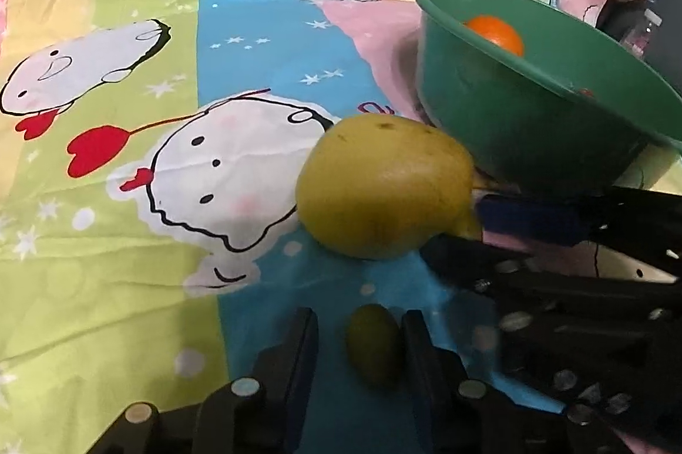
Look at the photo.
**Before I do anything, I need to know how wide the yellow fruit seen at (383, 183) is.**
Maybe 6.2 centimeters.

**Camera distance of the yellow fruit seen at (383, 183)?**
About 11.3 centimeters from the camera.

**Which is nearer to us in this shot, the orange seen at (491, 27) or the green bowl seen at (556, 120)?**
It looks like the green bowl is nearer.

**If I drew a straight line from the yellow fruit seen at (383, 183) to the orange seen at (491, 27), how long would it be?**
I get 17.9 centimeters.

